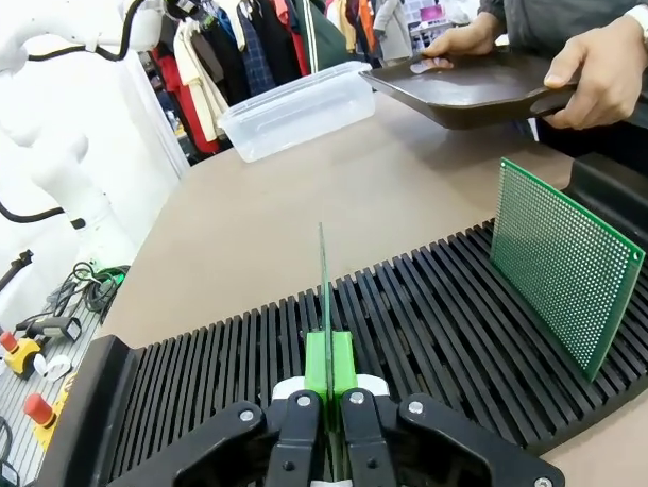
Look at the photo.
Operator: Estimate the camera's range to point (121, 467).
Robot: about 19.5cm
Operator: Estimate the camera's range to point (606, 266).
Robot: about 13.9cm
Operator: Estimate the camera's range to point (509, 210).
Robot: about 22.1cm
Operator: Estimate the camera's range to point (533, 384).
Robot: about 16.4cm
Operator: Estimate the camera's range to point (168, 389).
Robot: about 24.9cm
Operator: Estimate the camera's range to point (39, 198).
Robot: about 131.0cm
